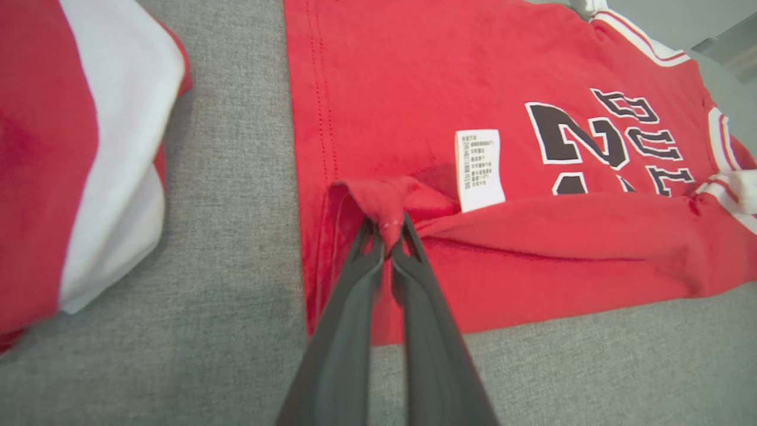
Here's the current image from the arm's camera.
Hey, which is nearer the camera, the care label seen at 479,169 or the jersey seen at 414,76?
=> care label
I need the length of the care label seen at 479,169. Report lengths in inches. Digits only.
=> 1.3
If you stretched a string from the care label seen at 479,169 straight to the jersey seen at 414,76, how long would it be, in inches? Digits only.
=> 2.8
